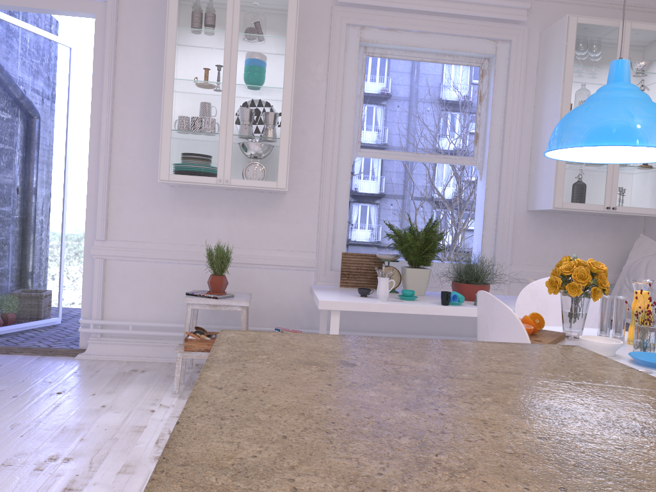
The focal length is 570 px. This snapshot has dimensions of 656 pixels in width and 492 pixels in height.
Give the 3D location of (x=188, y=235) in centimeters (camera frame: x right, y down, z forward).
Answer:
(-99, -7, 402)

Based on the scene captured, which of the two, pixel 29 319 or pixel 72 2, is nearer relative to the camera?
pixel 72 2

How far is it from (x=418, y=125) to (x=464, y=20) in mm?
806

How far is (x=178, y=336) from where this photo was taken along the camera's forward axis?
4040 millimetres

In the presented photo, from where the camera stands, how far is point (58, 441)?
2.51 meters

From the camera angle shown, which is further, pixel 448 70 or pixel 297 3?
pixel 448 70

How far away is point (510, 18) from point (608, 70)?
767mm

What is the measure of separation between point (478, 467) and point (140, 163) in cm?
385

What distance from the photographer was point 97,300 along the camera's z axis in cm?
396

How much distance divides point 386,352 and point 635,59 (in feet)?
12.7

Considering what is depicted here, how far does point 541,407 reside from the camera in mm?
650

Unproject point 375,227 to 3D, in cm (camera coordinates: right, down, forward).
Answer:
(63, -25, 753)

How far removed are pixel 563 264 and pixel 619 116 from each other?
0.62 metres

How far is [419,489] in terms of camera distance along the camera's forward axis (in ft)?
1.39

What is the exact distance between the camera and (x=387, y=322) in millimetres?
4182

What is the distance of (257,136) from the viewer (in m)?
3.64

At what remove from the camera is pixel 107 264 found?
3971 mm

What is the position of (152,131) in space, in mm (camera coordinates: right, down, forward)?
(-1222, -798, 3963)

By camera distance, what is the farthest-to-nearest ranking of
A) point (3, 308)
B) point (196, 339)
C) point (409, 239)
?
1. point (3, 308)
2. point (409, 239)
3. point (196, 339)

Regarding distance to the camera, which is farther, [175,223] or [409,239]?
[175,223]

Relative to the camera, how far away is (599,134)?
7.38 feet

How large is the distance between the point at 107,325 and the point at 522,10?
3712mm

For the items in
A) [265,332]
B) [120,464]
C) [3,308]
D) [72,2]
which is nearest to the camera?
[265,332]
